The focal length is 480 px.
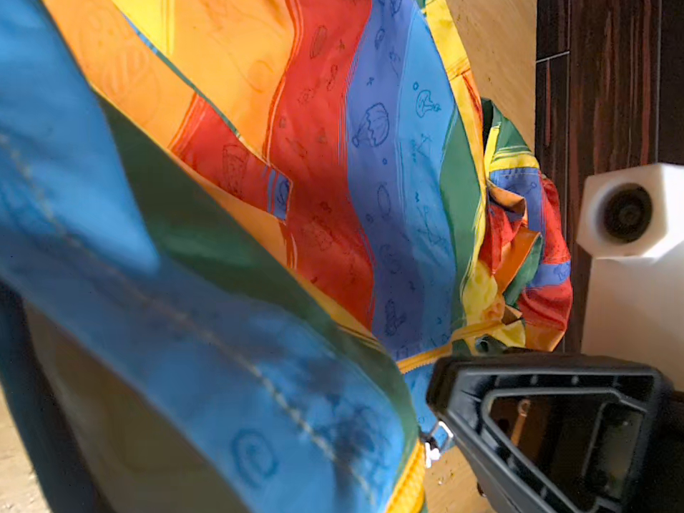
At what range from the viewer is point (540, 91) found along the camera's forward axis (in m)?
0.777

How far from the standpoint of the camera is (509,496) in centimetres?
15.5

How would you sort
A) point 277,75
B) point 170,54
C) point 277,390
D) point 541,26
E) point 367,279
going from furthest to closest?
point 541,26 → point 367,279 → point 277,75 → point 170,54 → point 277,390

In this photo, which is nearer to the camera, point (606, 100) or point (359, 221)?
point (359, 221)

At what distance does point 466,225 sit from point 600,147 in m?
0.448

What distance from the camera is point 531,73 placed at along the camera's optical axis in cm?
70.2

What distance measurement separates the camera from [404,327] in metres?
0.295

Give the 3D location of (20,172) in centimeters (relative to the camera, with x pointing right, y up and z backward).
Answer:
(-5.1, 1.2, -7.8)

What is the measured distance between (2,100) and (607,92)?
31.23 inches

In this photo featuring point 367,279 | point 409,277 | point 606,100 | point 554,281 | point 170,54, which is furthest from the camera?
point 606,100

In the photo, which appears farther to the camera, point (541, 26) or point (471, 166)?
point (541, 26)

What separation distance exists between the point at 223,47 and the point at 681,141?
0.678 m

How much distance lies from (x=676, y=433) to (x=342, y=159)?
19.5 centimetres

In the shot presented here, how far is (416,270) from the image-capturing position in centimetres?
30.5

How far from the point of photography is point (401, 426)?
89mm

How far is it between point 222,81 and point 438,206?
0.615 feet

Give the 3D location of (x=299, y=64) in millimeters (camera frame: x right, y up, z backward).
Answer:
(-20, 81, -237)

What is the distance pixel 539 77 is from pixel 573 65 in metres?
0.047

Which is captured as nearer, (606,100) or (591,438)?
(591,438)

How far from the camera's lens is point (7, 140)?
78 millimetres

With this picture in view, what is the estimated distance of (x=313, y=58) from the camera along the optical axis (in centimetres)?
24.3

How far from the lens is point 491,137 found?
491 millimetres

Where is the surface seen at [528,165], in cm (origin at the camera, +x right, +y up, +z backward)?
(19.2, 8.4, -52.2)
